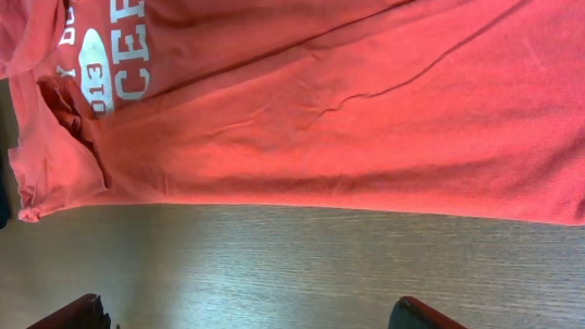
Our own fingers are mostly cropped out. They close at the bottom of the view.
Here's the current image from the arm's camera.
gripper aim correction toward the T-shirt @ (389, 99):
right: 3.5in, up: 1.0in
fingers to the T-shirt @ (389, 99) forward along the approach axis:
6.2in
